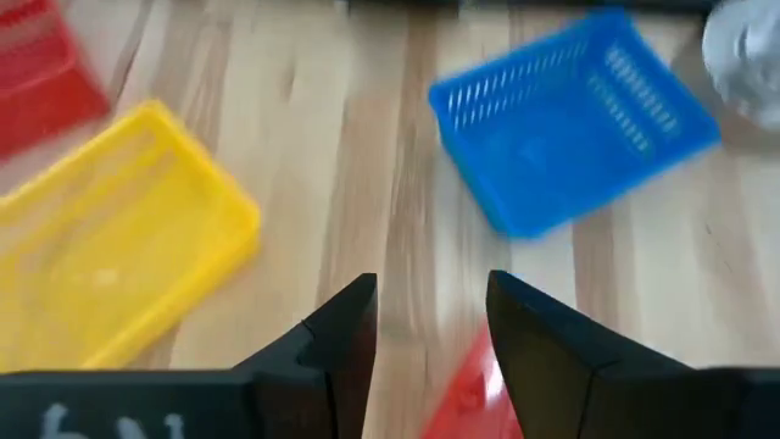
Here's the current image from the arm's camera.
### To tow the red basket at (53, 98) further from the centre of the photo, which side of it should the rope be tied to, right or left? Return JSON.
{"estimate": "left"}

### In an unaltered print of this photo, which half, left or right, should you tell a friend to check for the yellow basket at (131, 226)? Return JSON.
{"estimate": "left"}

